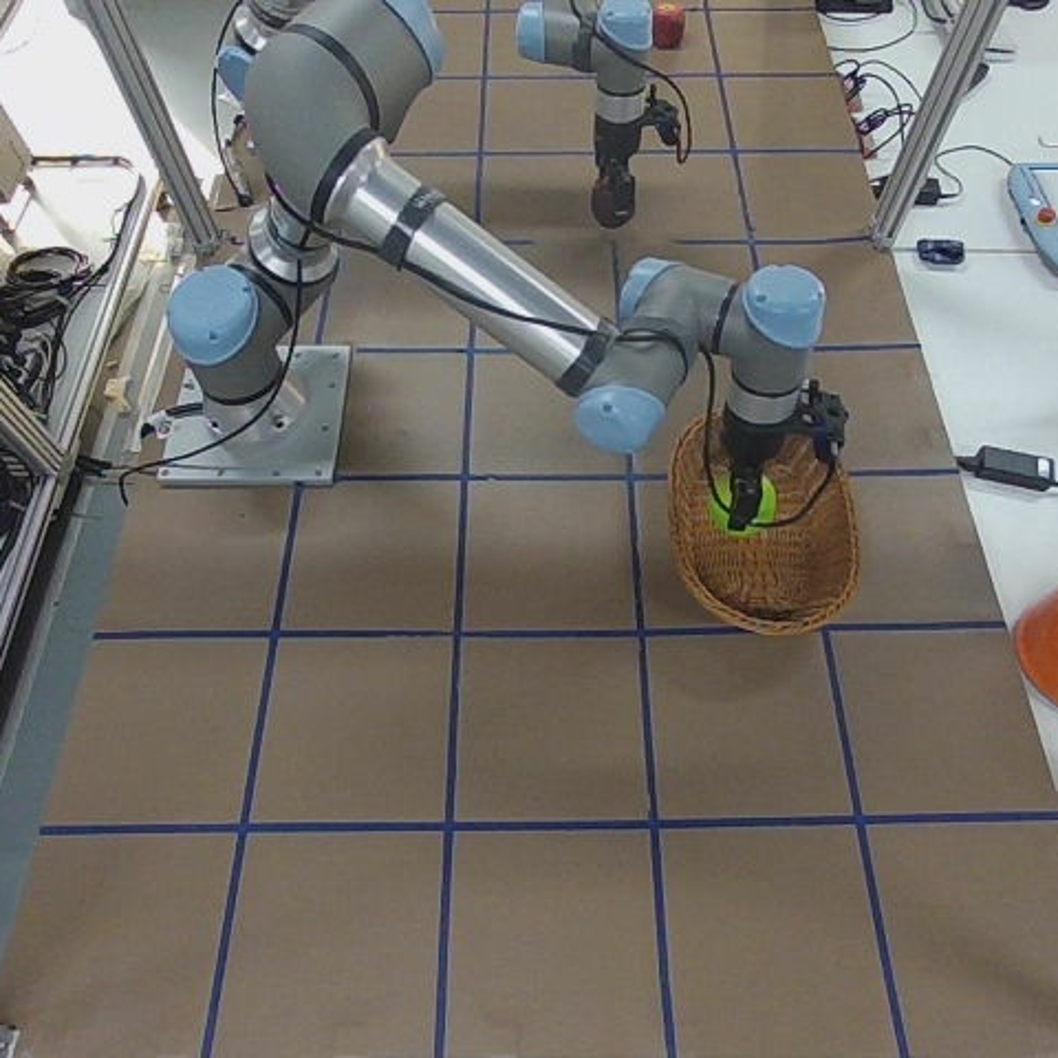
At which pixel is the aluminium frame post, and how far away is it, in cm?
(970, 47), 109.8 cm
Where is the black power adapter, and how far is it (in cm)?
(999, 466), 125.4 cm
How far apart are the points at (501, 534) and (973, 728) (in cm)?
64.6
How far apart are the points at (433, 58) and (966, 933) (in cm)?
105.8
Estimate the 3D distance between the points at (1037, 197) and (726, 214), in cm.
61.9
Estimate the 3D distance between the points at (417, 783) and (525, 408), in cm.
57.0
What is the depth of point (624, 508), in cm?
115.7
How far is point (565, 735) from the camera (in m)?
1.001
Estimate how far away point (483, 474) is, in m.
1.186
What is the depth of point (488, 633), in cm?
106.4
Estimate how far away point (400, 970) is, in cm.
87.5
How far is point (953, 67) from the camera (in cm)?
113.3
